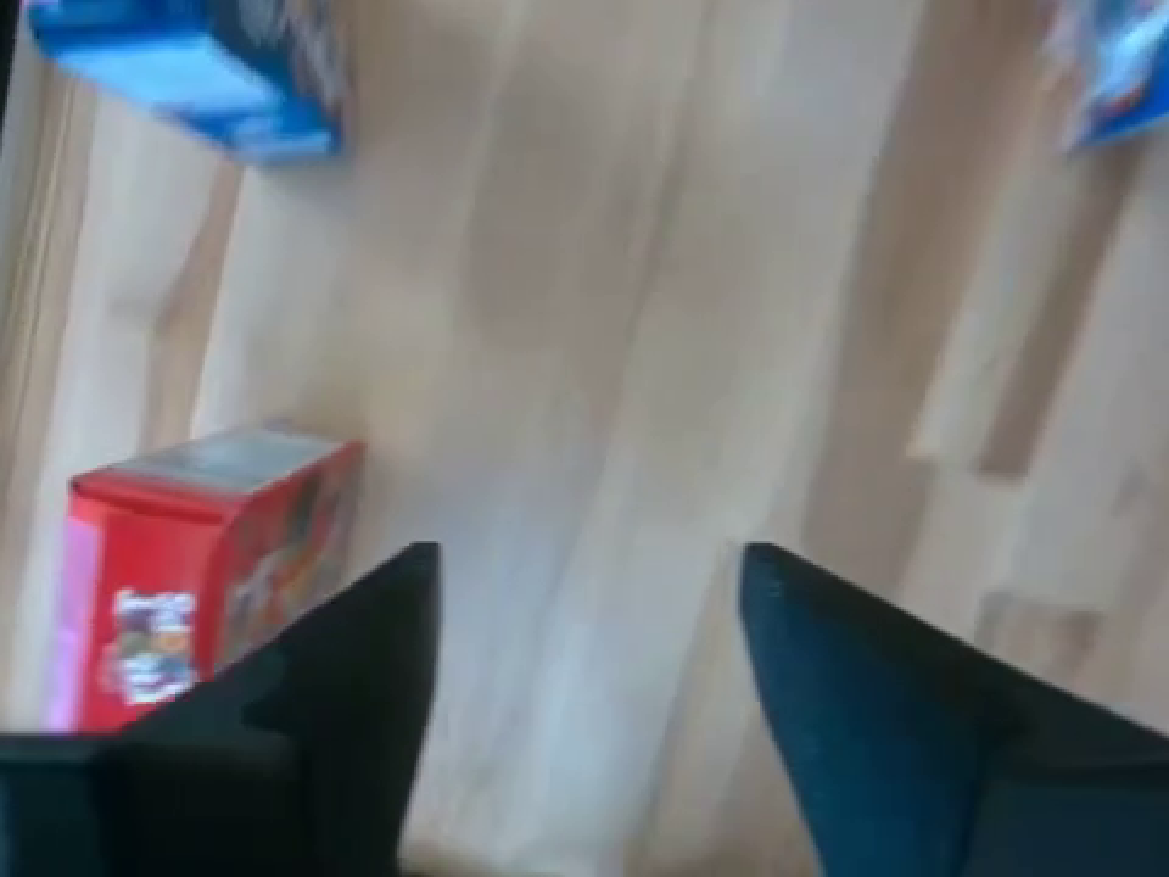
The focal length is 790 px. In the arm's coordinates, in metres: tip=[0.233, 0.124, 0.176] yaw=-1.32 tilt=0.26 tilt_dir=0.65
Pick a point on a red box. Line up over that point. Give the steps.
Red box: pixel (210, 585)
Where the gripper would land: (613, 442)
Gap right in the image ≈ -0.094 m
Gap up in the image ≈ -0.022 m
Image right, in the arm's axes = (cos(yaw), sin(yaw)) = (cos(-1.32), sin(-1.32)) = (0.248, -0.969)
Image up, in the arm's axes = (-sin(yaw), cos(yaw)) = (0.969, 0.248)
Move = gap right * image right + gap up * image up = -0.094 * (0.248, -0.969) + (-0.022) * (0.969, 0.248) = (-0.045, 0.086) m
Goal = tip + move = (0.233, 0.124) + (-0.045, 0.086) = (0.188, 0.210) m
Distance to move = sqrt((-0.045)^2 + 0.086^2) = 0.097 m
Already lined up (within 0.02 m)? 0.097 >= 0.02, so no
